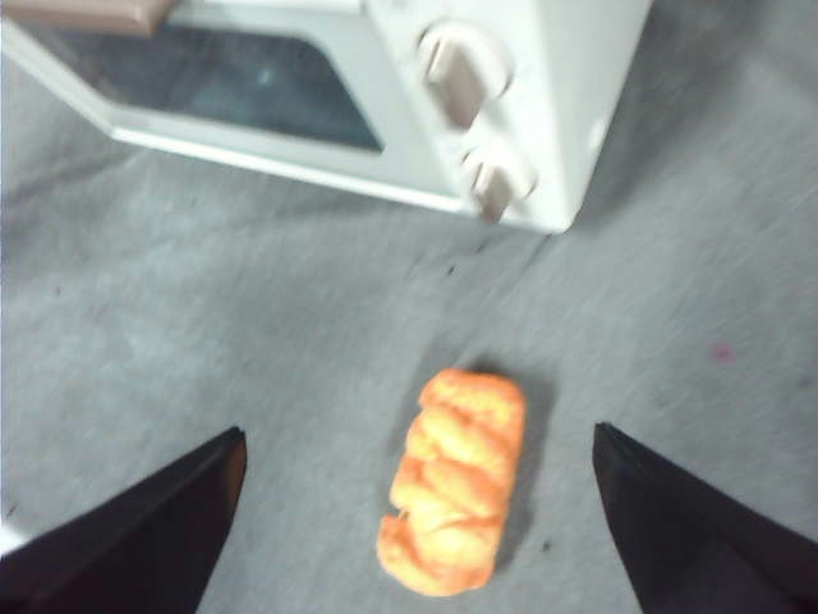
- If every pixel's x were replaced by width minus x, which side would the beige handle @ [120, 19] land on, right or left?
= right
- Would the beige handle be cut away before the middle if you cropped the photo bit by bit from its left side?
= yes
